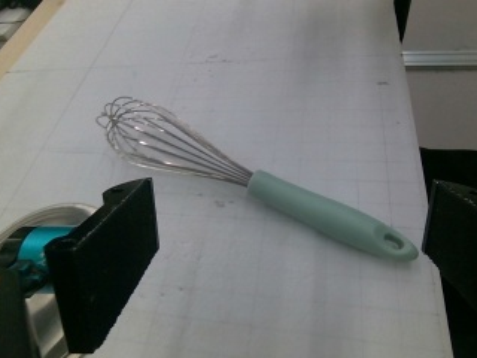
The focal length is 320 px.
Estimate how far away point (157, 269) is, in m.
0.250
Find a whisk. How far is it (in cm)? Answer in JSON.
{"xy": [155, 142], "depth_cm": 32.3}
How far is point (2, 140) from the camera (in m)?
0.361
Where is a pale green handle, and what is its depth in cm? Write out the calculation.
Position in the image: (345, 224)
Endpoints: (250, 183), (417, 255)
Size in the image = sqrt((417 - 250)**2 + (255 - 183)**2) = 182 px
Actual size ~ 12.6 cm
Distance = focal length * actual size / size in the image = 320 * 12.6 / 182 = 22.2 cm
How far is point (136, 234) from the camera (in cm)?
8.9
